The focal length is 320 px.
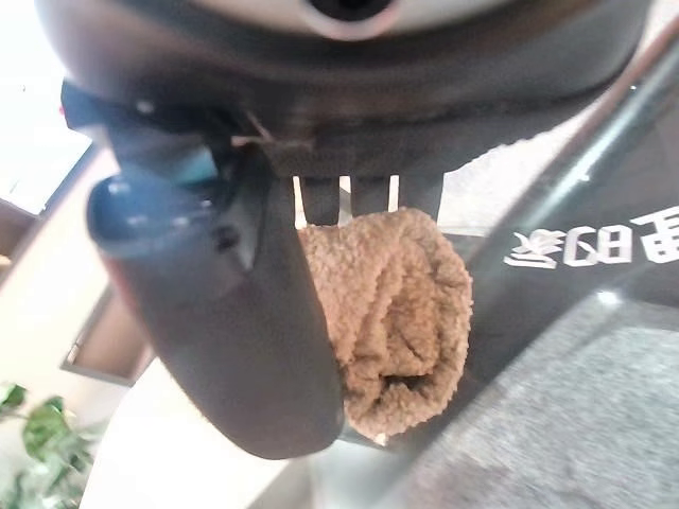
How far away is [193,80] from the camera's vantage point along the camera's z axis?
4.6cm

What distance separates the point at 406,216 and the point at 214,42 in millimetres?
59

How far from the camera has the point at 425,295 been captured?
90 millimetres

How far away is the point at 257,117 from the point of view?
0.170 ft

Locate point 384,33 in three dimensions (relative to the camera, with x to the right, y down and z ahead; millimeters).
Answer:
(5, -29, 41)

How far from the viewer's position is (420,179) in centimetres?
9.6

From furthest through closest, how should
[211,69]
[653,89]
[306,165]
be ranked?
[653,89] → [306,165] → [211,69]

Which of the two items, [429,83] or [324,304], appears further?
[324,304]

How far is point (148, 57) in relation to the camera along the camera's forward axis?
4.2 centimetres

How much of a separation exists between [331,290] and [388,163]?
3.6cm

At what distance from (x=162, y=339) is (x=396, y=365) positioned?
5.8 cm

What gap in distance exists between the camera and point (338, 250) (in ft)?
0.284

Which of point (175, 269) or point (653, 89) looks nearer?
point (175, 269)

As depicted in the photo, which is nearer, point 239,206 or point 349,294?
point 239,206

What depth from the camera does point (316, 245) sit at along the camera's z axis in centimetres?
8.9

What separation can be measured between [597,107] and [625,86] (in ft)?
0.059

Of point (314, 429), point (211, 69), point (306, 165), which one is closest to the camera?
point (211, 69)

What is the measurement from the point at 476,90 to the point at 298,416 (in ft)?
0.266

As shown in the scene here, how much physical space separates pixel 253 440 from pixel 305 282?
0.048 metres

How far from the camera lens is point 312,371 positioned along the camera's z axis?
3.11 inches

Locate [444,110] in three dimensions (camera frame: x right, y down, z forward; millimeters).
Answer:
(17, -25, 52)

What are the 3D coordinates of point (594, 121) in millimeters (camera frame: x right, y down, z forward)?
(153, -86, 195)

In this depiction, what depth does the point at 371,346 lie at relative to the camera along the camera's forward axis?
86 mm
